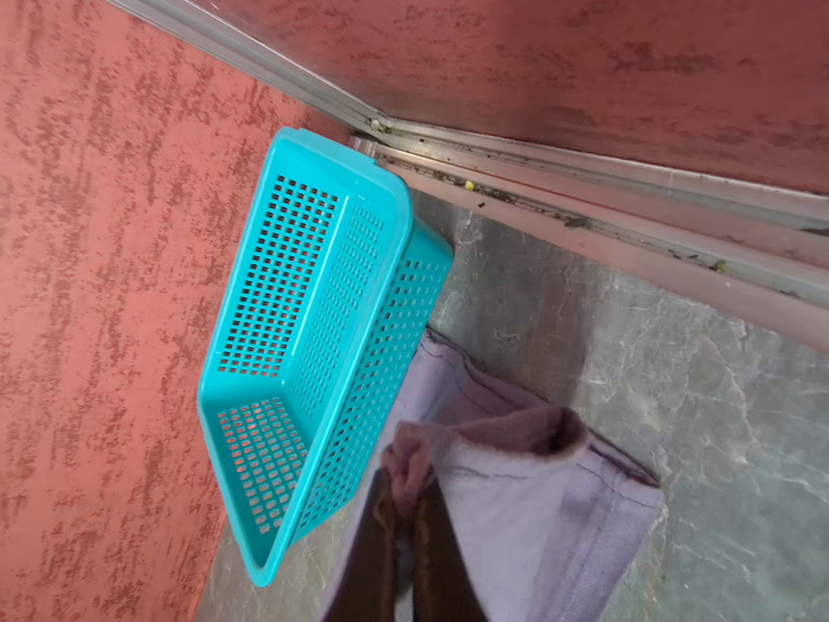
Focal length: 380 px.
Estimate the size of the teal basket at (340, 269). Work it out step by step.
Actual size ~ 35.0 cm
Edge pixels: (233, 533), (376, 165)
Size in pixels = sqrt((376 - 233)**2 + (533 - 165)**2) = 395 px
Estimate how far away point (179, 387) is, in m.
0.528
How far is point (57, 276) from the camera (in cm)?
40.4
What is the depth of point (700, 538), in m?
0.207
